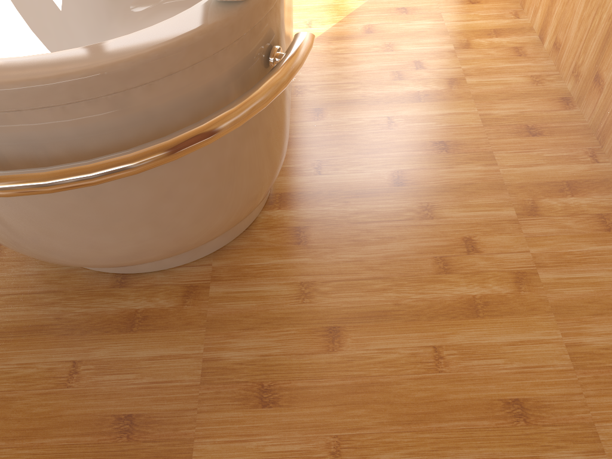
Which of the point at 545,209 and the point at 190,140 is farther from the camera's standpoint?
the point at 545,209

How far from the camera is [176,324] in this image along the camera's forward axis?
1283 mm

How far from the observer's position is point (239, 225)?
56.1 inches

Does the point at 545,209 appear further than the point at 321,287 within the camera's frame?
Yes

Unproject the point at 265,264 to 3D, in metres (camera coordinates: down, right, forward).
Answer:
(0.09, -0.11, 1.39)

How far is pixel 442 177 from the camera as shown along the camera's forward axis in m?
1.57

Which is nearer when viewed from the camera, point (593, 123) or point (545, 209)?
point (545, 209)

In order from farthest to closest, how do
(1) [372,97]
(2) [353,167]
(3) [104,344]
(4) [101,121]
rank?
1. (1) [372,97]
2. (2) [353,167]
3. (3) [104,344]
4. (4) [101,121]

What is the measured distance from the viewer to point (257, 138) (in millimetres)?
1089

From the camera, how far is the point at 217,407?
1149 millimetres

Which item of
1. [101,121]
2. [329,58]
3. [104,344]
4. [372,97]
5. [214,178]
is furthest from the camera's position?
[329,58]

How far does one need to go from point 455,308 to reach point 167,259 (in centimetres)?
73

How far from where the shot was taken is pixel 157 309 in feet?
4.30

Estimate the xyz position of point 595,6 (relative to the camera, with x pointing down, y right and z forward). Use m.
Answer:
(-0.69, 0.89, 1.63)

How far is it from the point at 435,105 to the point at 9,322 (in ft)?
4.65

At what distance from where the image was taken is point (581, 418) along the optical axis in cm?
111

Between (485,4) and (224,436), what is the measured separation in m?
1.97

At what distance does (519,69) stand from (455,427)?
1.34m

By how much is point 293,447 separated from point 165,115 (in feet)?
2.31

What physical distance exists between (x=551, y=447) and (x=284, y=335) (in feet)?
2.00

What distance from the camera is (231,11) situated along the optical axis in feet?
2.82

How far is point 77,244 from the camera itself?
106 cm

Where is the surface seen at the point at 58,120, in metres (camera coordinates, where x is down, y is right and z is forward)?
(-0.17, -0.38, 0.81)
